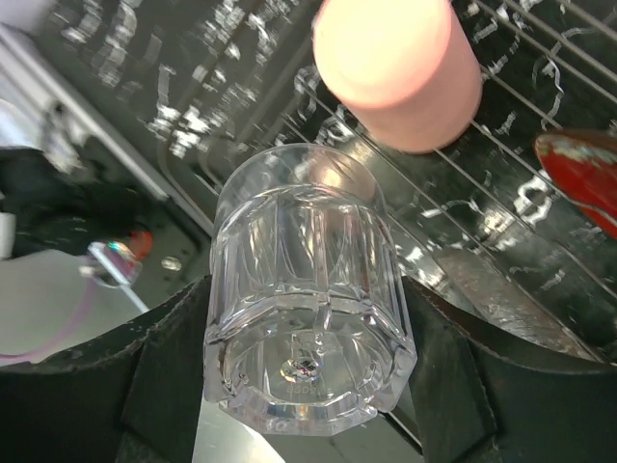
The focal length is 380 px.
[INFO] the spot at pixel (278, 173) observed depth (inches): 5.5
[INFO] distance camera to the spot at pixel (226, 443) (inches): 16.3
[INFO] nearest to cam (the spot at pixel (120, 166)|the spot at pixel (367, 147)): spot at pixel (367, 147)
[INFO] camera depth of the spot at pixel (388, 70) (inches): 6.3
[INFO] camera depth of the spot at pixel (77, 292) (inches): 18.7
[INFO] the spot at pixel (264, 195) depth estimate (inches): 5.1
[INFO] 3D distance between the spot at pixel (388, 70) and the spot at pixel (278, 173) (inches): 2.7
